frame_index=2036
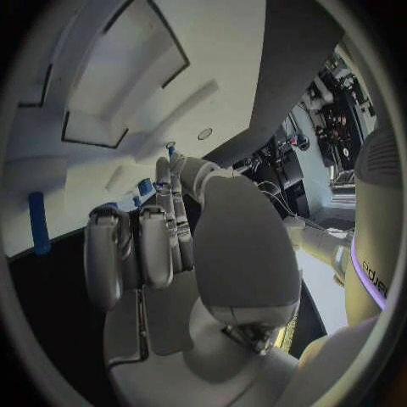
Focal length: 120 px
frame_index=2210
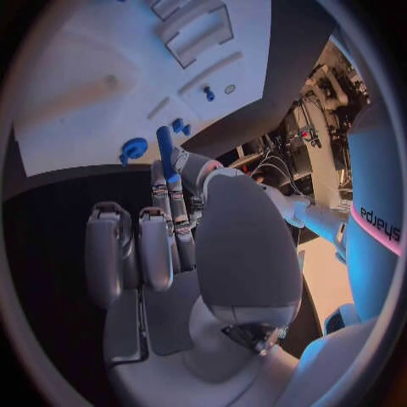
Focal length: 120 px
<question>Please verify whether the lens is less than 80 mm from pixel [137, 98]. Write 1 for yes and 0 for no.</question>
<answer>0</answer>
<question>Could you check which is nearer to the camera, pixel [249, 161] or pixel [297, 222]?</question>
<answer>pixel [297, 222]</answer>
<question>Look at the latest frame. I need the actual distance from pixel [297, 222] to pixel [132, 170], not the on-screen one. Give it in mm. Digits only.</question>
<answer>689</answer>
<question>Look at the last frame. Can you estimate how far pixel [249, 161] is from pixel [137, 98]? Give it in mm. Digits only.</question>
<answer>1756</answer>
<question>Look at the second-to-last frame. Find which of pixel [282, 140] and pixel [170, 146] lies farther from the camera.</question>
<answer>pixel [282, 140]</answer>
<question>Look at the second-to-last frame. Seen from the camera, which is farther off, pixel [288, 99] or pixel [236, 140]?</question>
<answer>pixel [236, 140]</answer>
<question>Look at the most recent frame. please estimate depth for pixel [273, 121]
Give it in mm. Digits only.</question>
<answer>422</answer>
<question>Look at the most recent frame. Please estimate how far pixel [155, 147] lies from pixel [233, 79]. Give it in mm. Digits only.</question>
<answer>236</answer>
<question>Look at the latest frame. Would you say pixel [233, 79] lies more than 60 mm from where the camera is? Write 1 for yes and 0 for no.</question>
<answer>1</answer>
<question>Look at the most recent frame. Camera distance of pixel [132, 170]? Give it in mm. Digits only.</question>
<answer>368</answer>
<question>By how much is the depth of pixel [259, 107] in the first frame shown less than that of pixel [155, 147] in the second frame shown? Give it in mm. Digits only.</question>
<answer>133</answer>
